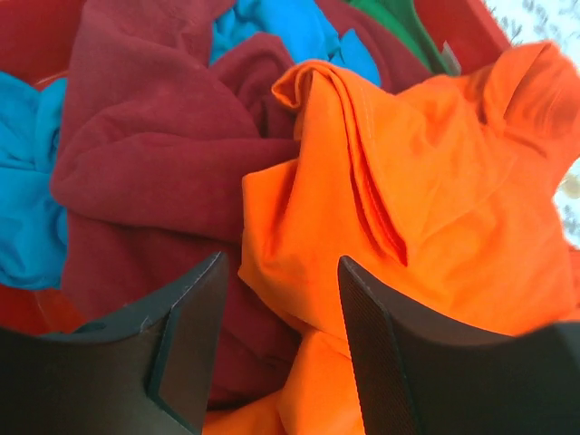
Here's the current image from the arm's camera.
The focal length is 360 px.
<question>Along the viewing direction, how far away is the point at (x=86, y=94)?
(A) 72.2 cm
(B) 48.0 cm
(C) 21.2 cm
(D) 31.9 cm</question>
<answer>C</answer>
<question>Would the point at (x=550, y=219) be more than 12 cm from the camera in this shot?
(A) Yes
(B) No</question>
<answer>A</answer>
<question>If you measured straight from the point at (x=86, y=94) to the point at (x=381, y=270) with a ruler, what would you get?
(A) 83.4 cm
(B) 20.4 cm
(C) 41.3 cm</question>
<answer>B</answer>
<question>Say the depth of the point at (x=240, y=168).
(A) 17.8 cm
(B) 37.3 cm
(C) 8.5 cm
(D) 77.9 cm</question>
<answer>A</answer>
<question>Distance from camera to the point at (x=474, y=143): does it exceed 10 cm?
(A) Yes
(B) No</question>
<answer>A</answer>
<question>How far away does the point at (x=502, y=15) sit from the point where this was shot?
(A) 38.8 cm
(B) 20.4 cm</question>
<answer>A</answer>
